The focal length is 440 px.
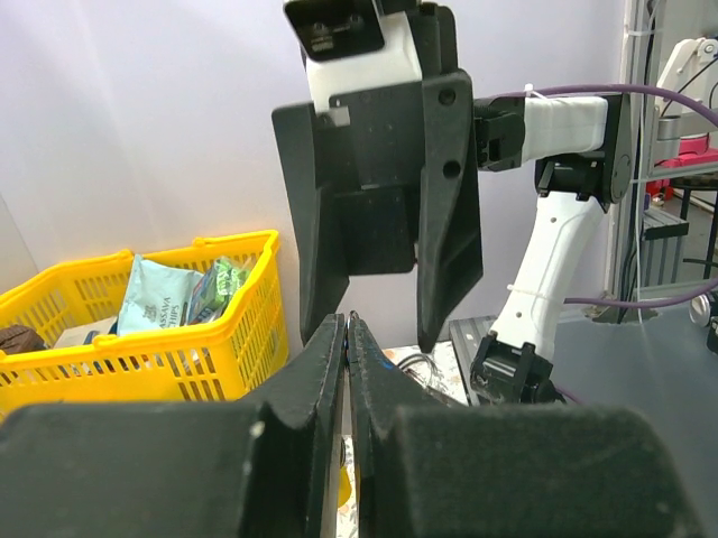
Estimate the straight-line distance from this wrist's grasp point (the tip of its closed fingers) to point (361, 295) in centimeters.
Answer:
66.9

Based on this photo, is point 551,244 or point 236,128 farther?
point 236,128

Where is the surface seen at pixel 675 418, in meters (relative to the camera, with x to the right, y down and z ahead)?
(0.414, 0.185, 0.552)

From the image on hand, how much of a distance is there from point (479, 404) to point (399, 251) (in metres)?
0.468

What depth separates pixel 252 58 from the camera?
66.6 cm

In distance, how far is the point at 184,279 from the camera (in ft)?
2.523

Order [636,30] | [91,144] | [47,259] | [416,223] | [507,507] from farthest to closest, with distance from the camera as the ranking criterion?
[47,259]
[91,144]
[636,30]
[416,223]
[507,507]

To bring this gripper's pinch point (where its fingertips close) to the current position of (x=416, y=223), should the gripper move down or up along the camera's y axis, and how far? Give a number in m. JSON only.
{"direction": "up", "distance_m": 0.044}

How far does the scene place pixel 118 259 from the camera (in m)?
0.791

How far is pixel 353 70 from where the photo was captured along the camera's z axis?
212mm

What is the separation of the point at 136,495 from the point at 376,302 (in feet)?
2.617

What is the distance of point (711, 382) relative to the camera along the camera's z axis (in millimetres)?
595

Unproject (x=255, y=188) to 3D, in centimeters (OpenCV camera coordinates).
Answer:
(-16.1, -14.3, 74.8)

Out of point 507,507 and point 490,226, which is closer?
point 507,507

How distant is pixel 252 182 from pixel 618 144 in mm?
531

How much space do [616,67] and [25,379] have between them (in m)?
0.924

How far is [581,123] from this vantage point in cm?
44.6

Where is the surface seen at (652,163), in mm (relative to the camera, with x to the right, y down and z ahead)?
(453, -165, 651)

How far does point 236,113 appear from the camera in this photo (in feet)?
2.296

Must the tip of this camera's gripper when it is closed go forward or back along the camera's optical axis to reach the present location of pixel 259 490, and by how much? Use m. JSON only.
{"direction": "back", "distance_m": 0.118}

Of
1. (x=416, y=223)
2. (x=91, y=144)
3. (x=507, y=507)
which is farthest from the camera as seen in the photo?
(x=91, y=144)

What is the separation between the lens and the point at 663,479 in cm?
3.0

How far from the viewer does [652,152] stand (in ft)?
2.117

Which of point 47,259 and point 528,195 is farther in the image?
point 47,259

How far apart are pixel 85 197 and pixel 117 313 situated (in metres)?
0.221

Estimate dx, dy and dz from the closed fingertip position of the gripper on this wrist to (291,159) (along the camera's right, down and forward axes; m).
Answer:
(-0.028, -0.074, 0.068)

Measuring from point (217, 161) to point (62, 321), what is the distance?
417 mm
